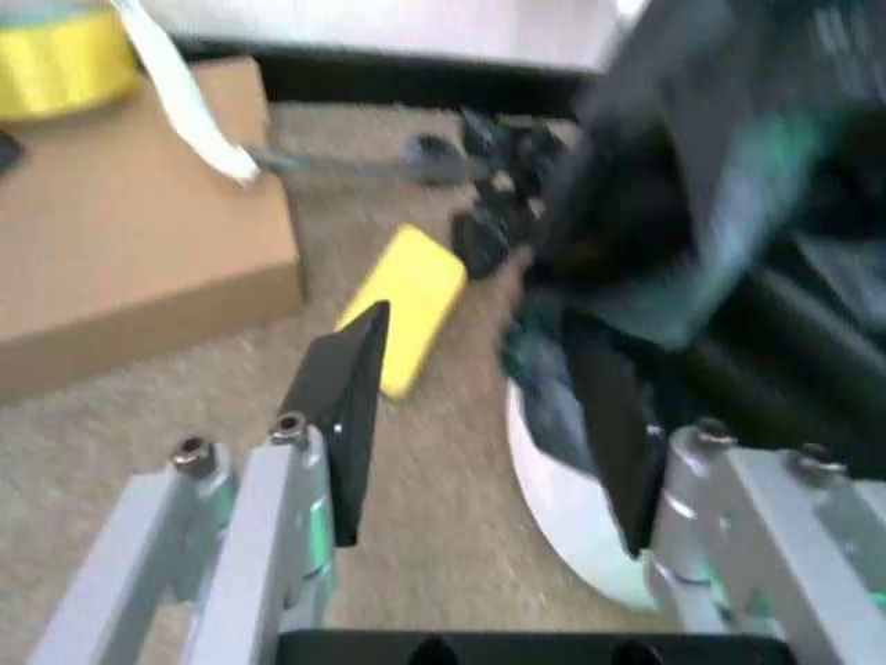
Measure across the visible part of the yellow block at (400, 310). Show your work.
Actual size ~ 7.0 cm
Endpoints: (361, 285), (436, 334)
Size in the image = sqrt((436 - 361)**2 + (334 - 285)**2) = 90 px
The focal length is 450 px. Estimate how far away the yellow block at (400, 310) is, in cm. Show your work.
Depth = focal length * actual size / size in the image = 450 * 7.0 / 90 = 35.0 cm
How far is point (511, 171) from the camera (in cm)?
48.1
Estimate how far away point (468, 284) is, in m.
0.422
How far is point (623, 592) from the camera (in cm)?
31.4
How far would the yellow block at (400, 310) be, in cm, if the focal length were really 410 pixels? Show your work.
Depth = focal length * actual size / size in the image = 410 * 7.0 / 90 = 31.9 cm
